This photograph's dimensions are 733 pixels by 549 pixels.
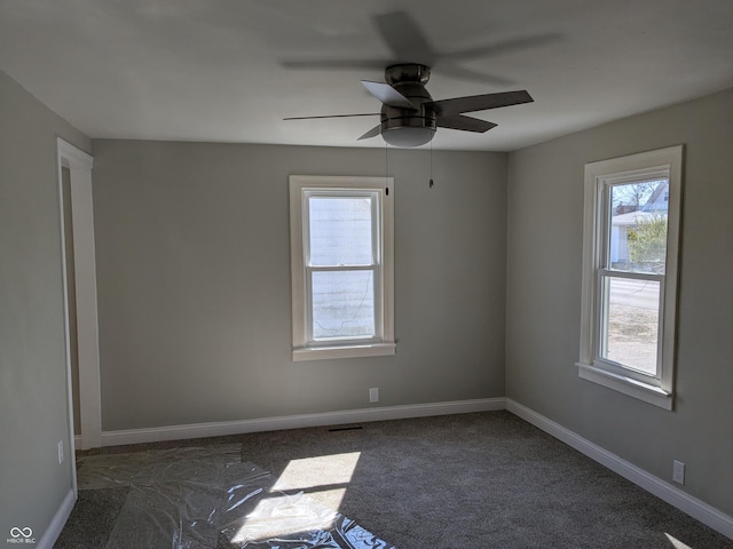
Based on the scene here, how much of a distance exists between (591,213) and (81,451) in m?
4.24

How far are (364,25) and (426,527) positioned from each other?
2548mm

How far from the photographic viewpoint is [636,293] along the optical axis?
3293 millimetres

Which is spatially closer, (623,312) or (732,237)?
(732,237)

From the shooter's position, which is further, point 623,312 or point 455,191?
point 455,191

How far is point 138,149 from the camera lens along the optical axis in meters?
3.87

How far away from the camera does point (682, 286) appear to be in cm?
290

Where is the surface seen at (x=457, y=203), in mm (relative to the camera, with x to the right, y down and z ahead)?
(834, -655, 4543)

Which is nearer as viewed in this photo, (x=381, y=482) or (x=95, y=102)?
(x=95, y=102)

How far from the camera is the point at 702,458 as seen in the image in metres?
2.81

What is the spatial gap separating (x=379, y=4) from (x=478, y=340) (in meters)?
3.57

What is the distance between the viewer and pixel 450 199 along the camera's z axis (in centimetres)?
453

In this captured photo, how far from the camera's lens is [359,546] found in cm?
261

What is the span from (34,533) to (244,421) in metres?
1.85

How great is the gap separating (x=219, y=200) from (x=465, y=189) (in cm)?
218

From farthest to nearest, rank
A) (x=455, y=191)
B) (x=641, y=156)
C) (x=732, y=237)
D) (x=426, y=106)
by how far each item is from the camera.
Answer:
(x=455, y=191), (x=641, y=156), (x=732, y=237), (x=426, y=106)

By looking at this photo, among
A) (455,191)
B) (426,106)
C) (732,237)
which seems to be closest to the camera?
(426,106)

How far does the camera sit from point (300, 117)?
124 inches

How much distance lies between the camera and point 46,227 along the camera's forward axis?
269 centimetres

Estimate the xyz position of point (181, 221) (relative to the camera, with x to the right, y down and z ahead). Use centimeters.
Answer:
(-148, -43, 398)

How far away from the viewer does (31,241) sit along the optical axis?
8.18 ft

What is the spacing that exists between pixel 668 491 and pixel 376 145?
3.21 m

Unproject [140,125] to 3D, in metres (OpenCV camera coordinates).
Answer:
(-1.53, -1.01, 3.36)
